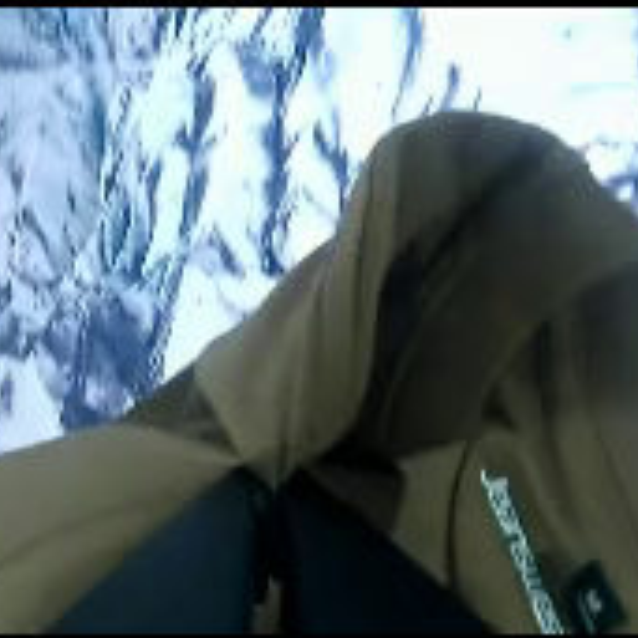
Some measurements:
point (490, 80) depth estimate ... 24.5 cm
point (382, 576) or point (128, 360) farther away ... point (128, 360)
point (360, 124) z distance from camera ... 26.4 cm
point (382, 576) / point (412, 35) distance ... 18.4 cm
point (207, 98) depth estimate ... 29.2 cm
